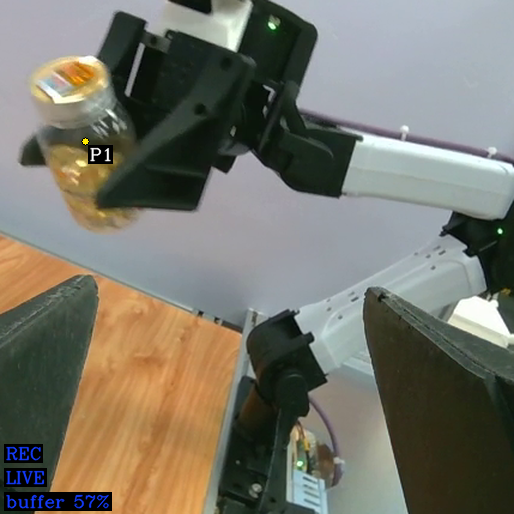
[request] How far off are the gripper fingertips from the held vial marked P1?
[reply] about 129 millimetres
